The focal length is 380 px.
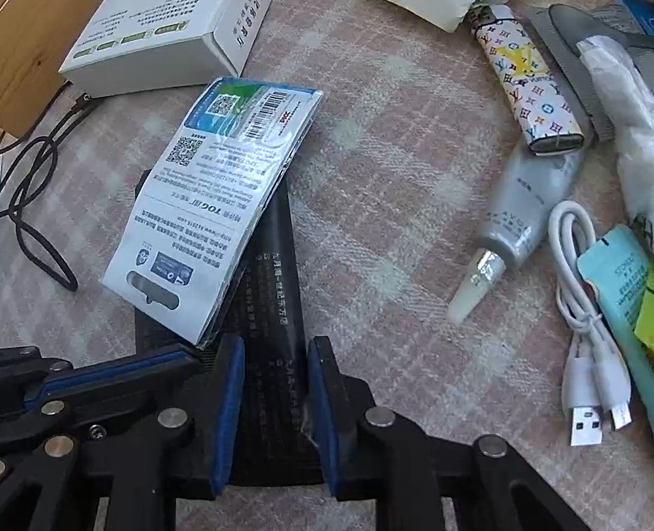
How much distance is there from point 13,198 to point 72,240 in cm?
7.2

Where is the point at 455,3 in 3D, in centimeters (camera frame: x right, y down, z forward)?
(5.9, -10.9, 12.6)

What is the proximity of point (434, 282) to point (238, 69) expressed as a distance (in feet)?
0.435

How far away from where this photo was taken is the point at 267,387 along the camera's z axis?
12.1cm

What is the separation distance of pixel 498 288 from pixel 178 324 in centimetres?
10.9

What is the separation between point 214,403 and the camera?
0.083m

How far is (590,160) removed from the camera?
11.6 cm

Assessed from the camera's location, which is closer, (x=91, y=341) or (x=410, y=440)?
(x=410, y=440)

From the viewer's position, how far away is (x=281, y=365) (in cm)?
12.2

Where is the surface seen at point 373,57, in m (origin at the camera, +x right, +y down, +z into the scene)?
(0.023, -0.092, 0.150)

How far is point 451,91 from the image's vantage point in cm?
13.7

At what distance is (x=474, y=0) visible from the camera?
0.407 feet

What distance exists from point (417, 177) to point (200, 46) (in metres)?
0.110

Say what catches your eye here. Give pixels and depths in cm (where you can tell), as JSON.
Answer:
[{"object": "patterned lighter", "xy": [527, 85], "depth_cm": 11.1}, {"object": "black cable", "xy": [32, 183]}, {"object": "coiled white USB cable", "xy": [586, 330]}, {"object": "white cardboard box", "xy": [180, 11], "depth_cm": 14.2}, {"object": "long flat black pouch", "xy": [272, 330], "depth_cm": 12.4}, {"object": "grey tube", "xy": [518, 226], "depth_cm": 10.9}]

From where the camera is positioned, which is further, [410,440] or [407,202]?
[407,202]

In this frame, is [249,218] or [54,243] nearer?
[249,218]

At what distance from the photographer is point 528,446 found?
10.4 centimetres

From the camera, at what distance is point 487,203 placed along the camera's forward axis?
4.61 inches
